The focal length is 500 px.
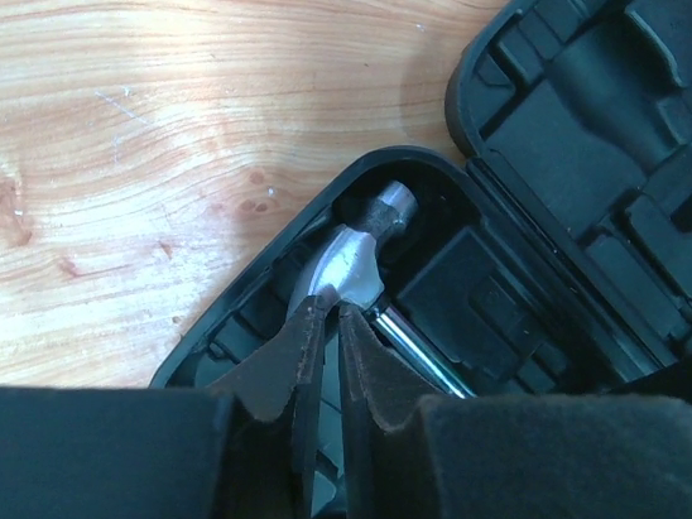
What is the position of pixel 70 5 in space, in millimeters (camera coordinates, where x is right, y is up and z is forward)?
(-98, 90, 168)

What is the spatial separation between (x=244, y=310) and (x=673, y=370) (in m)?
0.134

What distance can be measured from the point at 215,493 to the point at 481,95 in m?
0.176

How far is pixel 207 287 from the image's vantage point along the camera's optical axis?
0.626 ft

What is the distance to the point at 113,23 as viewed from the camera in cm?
17.1

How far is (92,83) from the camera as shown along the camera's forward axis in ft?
0.568

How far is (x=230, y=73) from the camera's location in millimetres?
180

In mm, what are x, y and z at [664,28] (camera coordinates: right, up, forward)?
(116, 84, 179)

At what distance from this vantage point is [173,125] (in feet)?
0.590

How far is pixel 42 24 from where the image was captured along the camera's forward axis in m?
0.167

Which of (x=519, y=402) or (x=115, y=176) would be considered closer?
(x=519, y=402)

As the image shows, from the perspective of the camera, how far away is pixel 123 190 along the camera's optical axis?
0.180m

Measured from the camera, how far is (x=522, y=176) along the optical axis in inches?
7.30

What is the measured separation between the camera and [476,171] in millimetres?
169

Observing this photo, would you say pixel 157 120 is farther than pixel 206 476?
Yes

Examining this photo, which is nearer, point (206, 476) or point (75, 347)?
point (206, 476)

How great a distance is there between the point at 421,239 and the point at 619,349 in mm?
88

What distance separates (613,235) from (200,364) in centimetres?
16.6

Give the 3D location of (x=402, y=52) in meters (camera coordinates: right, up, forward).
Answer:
(0.022, 0.080, 0.189)

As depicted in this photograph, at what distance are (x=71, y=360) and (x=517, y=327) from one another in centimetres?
17.1

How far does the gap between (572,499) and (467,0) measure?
20.0 centimetres
